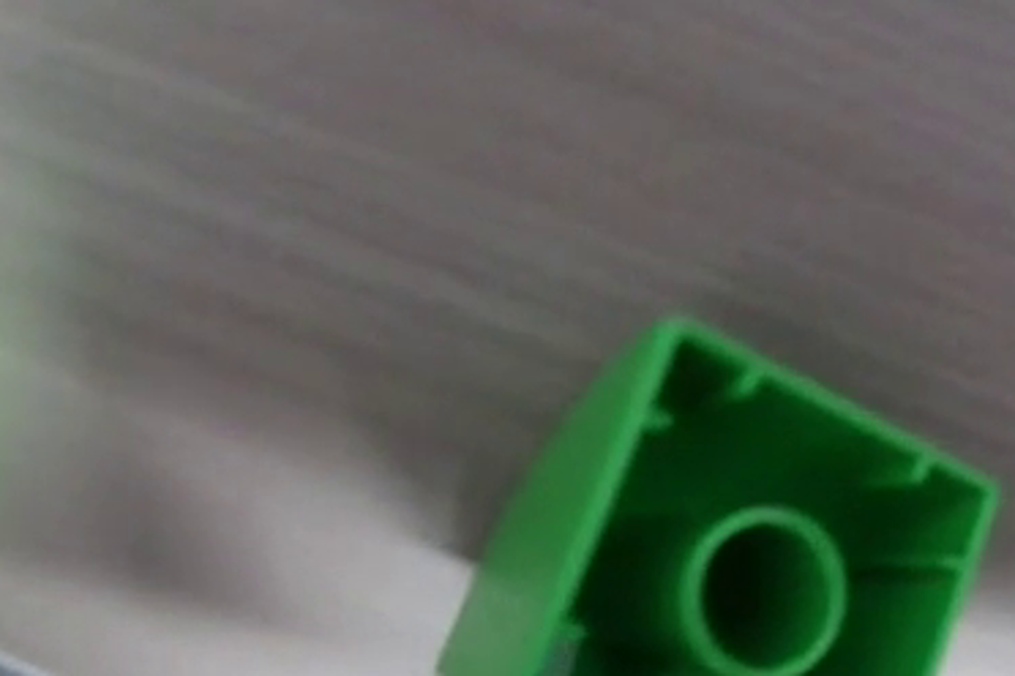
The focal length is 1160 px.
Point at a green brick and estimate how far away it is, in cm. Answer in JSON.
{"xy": [688, 551], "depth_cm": 8.3}
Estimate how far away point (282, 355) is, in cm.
9.7
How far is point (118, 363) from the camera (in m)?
0.099
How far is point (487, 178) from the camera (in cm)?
8.9
